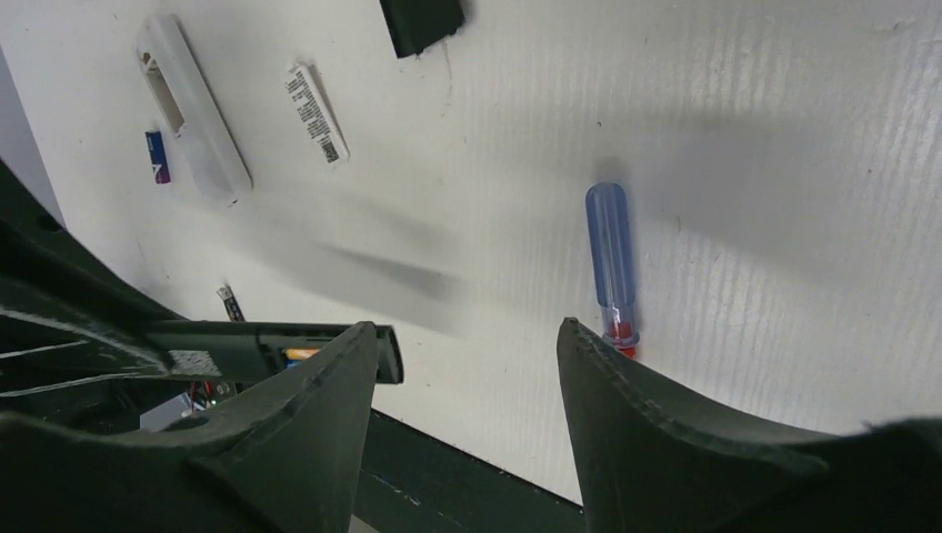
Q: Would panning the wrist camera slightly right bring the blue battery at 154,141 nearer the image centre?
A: no
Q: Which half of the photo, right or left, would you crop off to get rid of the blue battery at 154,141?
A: left
